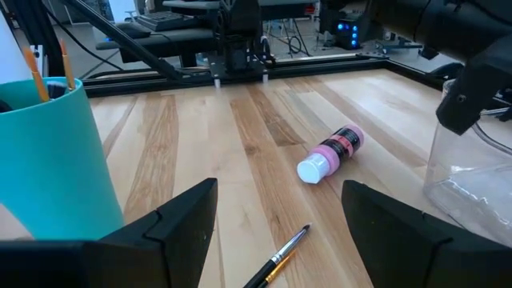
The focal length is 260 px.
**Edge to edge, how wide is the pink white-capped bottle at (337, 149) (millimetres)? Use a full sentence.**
To fit around the pink white-capped bottle at (337, 149), the fingers should spread 30 millimetres.

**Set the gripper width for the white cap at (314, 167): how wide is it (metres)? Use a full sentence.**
The white cap at (314, 167) measures 0.03 metres across.

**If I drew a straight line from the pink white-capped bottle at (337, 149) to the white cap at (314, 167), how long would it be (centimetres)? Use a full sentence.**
As the crow flies, the pink white-capped bottle at (337, 149) to the white cap at (314, 167) is 4 centimetres.

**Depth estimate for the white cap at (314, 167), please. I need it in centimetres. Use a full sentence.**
Relative to the camera, the white cap at (314, 167) sits at a depth of 26 centimetres.

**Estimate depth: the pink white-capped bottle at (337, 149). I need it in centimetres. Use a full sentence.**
From the viewpoint of this photo, the pink white-capped bottle at (337, 149) is 28 centimetres away.

